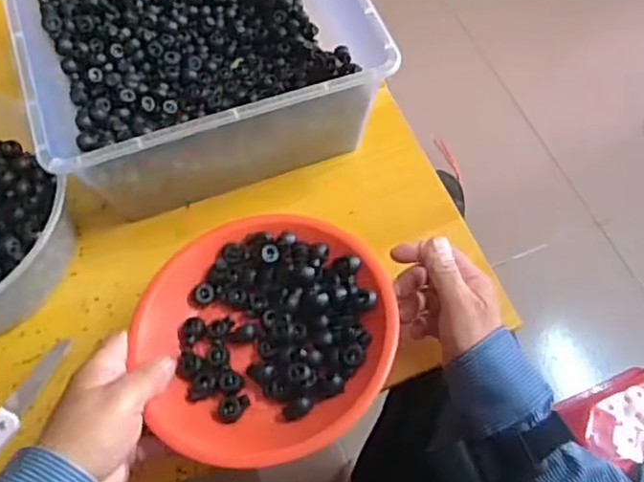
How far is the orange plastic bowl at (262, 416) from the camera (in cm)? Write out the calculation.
Edge pixels: (127, 340), (400, 340)
True size ≈ 20.5 cm
Size in pixels = 400 - 127 = 273 px
Focal length ≈ 650 px
Distance = focal length × true size / size in pixels = 650 × 20.5 / 273 = 48.8 cm
